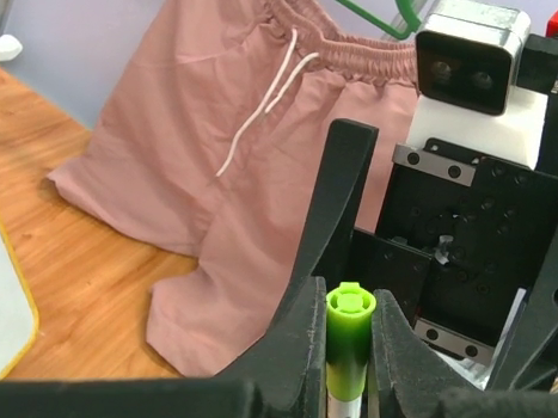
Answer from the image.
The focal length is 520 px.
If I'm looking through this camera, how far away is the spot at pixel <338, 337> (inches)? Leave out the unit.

4.6

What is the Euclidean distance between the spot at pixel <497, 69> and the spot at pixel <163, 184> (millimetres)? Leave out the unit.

602

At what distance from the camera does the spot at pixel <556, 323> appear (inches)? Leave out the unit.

6.7

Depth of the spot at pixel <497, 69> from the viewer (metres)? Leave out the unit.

0.192

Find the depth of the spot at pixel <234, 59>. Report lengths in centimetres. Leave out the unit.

63.8

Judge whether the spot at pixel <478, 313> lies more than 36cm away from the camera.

No.

